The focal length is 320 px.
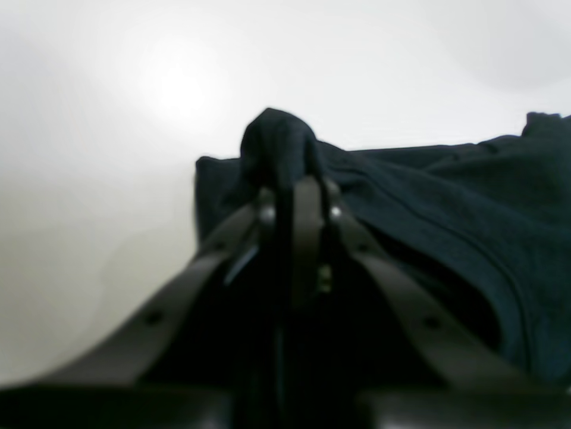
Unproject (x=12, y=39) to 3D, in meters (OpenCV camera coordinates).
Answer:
(-0.115, -0.074, 0.137)

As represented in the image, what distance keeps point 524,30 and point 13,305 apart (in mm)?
378

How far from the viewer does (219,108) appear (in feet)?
0.531

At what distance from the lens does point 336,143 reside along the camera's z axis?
18.1 centimetres

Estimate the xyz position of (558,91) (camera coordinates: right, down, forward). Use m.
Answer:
(0.232, -0.104, 0.267)

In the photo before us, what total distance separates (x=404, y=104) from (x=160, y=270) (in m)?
0.171

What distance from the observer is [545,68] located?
264mm

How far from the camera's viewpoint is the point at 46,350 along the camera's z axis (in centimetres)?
12.1

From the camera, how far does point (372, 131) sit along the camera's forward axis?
0.628ft

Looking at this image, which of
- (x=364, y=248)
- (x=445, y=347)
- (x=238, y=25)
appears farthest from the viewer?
(x=238, y=25)

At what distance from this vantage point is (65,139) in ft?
0.448

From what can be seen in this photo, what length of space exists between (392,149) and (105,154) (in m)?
0.152

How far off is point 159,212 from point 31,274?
51 mm

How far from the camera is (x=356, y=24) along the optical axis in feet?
0.658

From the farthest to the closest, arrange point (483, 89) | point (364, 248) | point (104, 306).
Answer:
point (483, 89)
point (104, 306)
point (364, 248)

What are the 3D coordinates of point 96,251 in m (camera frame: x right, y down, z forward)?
(-0.076, 0.015, 0.132)

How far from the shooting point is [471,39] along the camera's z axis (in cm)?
23.6

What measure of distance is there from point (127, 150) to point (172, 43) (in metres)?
0.059

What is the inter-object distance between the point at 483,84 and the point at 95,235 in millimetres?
265

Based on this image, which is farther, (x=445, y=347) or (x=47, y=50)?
(x=47, y=50)

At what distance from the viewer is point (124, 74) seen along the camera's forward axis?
14.9 centimetres

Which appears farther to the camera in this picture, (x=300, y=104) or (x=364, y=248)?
(x=300, y=104)

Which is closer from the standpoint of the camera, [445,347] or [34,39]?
[445,347]
